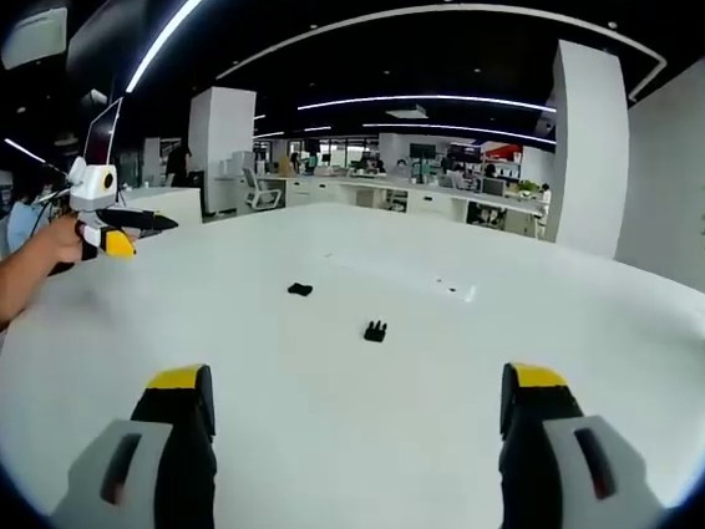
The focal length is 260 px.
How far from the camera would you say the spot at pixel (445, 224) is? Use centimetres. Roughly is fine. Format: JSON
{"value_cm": 79}
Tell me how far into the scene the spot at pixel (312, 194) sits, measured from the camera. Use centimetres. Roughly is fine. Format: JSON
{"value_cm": 284}
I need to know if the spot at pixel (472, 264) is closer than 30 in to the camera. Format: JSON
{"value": true}
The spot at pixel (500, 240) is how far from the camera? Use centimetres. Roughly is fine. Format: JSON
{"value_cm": 65}
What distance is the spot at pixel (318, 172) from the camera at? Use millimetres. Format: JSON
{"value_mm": 3603}
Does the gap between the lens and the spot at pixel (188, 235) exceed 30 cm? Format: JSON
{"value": true}
